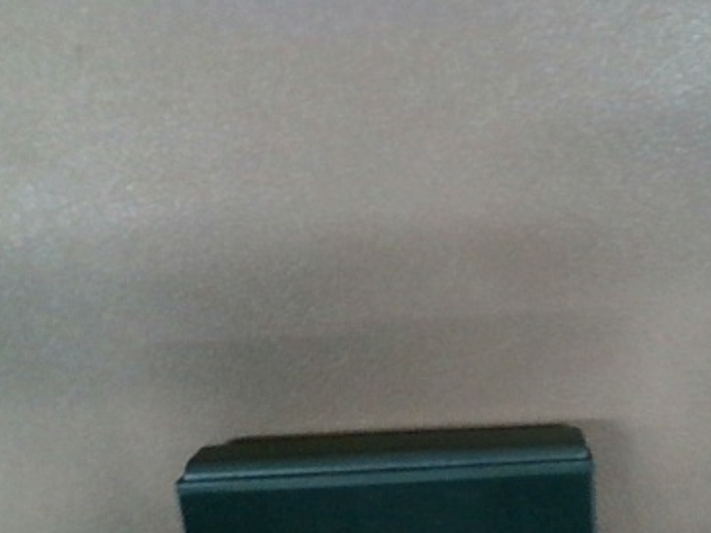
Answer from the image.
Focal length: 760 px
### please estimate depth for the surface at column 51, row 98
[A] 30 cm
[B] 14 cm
B

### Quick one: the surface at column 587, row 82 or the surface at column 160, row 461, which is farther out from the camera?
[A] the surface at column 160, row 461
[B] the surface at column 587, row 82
A

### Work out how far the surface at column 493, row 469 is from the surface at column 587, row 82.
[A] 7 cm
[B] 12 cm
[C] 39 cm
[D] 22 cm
A

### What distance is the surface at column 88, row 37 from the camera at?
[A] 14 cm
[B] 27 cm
A

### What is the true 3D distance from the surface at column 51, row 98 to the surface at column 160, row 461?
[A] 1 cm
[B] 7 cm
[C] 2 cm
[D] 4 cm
B

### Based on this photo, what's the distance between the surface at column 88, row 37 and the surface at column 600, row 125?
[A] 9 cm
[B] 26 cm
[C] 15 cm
A

